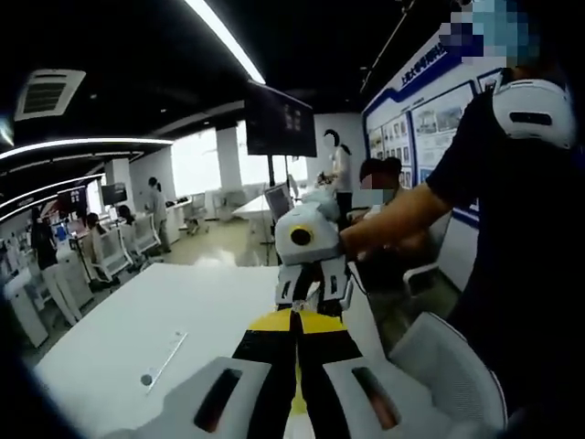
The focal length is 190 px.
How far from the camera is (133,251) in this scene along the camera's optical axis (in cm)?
209.3

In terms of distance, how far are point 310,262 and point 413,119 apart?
255.7 centimetres

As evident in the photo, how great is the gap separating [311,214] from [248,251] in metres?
3.040

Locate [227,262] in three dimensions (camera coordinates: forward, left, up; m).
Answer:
(2.766, 1.048, -0.656)

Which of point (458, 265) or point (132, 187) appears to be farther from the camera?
point (132, 187)

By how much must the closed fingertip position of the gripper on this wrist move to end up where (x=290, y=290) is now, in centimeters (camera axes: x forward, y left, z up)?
(8.9, 0.4, -3.1)

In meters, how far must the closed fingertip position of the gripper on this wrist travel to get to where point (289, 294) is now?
0.092

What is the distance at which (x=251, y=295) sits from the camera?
0.673 metres

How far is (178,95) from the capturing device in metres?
2.514

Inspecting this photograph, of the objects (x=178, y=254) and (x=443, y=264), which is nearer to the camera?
(x=443, y=264)

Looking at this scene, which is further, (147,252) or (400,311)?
(147,252)

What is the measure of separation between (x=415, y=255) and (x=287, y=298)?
101.8cm

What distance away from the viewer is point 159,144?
4.603 m

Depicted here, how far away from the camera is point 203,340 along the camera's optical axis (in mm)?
444

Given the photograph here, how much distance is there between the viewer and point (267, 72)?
7.916ft

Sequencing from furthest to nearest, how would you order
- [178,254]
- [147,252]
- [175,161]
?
1. [175,161]
2. [178,254]
3. [147,252]

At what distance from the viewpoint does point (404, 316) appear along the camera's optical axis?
96.3 centimetres

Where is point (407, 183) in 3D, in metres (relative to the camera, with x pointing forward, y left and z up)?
(2.416, -1.590, 0.519)

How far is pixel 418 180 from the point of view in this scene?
2.077 metres

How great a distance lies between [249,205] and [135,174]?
17.940 ft

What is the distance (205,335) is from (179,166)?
576.7 centimetres

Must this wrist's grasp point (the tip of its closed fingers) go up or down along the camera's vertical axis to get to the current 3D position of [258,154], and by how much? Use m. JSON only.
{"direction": "up", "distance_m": 0.324}

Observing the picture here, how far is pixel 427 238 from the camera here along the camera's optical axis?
0.933 m

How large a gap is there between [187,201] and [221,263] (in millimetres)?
2502

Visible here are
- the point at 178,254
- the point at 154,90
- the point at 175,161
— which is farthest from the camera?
the point at 175,161

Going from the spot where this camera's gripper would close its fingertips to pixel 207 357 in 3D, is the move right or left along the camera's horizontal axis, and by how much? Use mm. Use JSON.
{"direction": "left", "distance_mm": 238}

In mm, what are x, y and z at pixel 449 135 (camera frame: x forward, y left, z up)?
(1259, -1433, 784)
